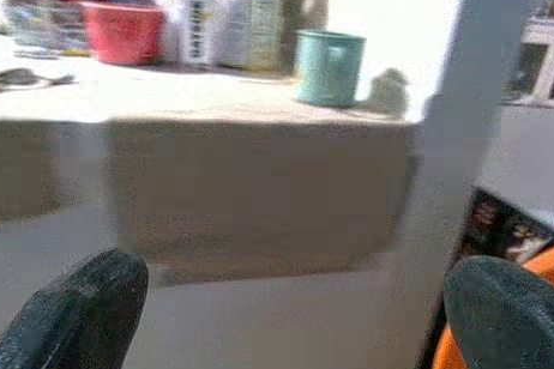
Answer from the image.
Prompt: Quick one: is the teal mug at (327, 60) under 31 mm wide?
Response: no

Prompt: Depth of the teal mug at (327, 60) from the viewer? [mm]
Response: Close to 529 mm.

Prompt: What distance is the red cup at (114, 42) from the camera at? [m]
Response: Close to 0.678 m.

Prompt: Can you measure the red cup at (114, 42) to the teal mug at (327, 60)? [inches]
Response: roughly 12.8 in

